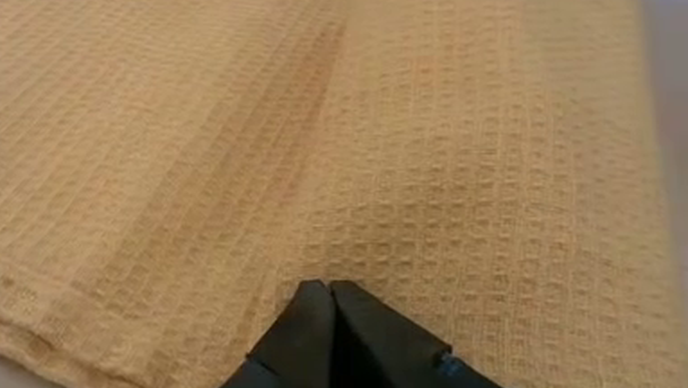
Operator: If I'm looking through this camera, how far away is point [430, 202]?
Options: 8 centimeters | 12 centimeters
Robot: 12 centimeters
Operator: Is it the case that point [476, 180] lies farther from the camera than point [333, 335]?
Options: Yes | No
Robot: Yes
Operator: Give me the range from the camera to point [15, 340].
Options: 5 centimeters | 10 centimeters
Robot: 10 centimeters
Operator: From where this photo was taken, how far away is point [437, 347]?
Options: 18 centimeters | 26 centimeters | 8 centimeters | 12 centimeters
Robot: 8 centimeters
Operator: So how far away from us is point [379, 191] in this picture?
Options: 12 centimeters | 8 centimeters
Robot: 12 centimeters
